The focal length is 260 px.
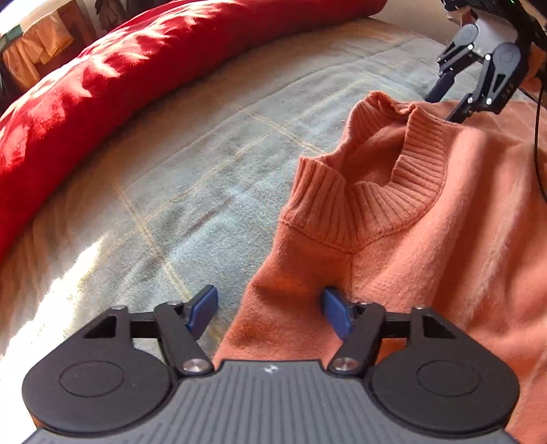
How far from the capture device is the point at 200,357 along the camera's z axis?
6.5 centimetres

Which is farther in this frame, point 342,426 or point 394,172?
point 394,172

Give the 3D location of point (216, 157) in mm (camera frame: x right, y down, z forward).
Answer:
(-50, -69, 228)

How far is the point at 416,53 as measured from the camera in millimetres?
334

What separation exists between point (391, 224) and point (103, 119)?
0.33m

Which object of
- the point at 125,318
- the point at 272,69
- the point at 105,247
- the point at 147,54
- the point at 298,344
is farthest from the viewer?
the point at 272,69

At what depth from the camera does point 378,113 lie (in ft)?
0.62

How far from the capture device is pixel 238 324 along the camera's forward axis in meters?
0.13

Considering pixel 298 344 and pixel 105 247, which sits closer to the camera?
pixel 298 344

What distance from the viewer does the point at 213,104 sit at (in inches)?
10.89

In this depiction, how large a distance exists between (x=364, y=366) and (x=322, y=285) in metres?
0.08

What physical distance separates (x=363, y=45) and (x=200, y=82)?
0.973 ft

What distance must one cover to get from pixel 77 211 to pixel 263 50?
366 millimetres

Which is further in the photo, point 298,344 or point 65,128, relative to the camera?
point 65,128

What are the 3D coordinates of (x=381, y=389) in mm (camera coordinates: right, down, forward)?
(27, 39, 49)

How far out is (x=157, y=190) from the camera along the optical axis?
0.22 m

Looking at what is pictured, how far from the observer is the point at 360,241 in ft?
0.46

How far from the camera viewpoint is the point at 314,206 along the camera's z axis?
138 mm

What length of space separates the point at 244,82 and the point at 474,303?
341 millimetres

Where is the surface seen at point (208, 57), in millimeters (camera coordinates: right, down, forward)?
(-90, -251, 298)

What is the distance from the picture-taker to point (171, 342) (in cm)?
7.0

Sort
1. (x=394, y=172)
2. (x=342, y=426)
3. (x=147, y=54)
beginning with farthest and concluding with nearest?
(x=147, y=54)
(x=394, y=172)
(x=342, y=426)

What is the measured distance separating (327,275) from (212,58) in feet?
1.13
